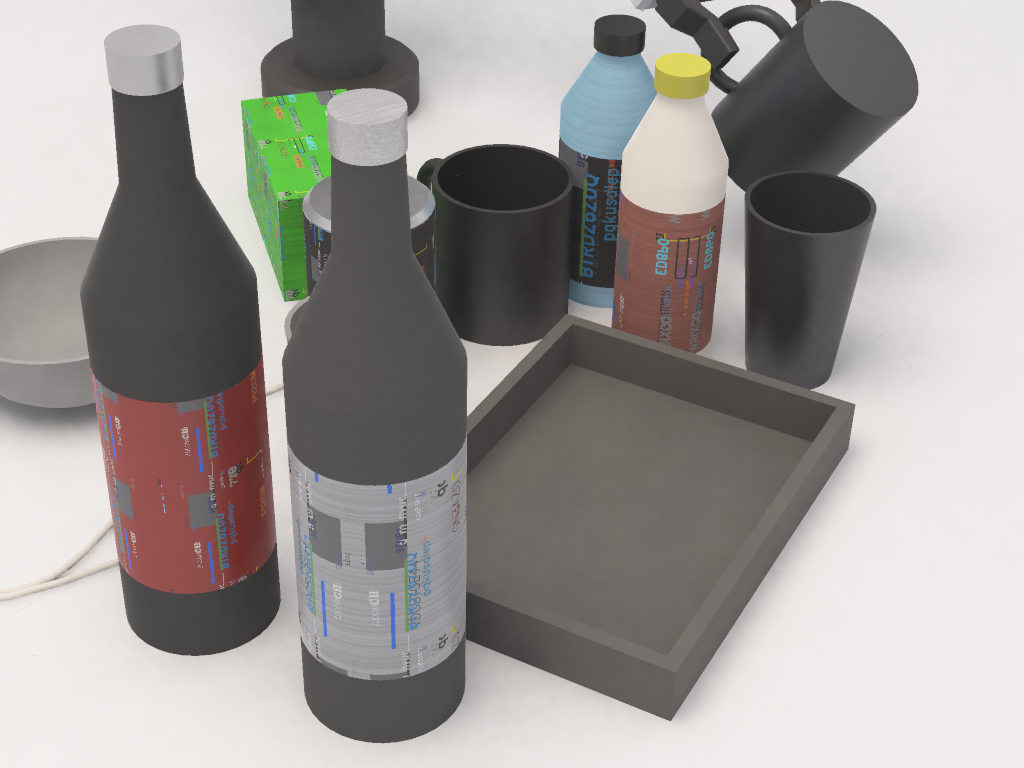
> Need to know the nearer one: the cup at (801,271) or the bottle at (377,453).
bottle
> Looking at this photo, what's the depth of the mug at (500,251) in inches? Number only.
40.7
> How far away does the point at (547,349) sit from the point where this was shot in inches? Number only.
39.9
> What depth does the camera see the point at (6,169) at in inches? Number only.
48.7
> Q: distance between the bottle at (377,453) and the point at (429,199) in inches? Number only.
12.2
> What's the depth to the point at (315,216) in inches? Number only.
38.5
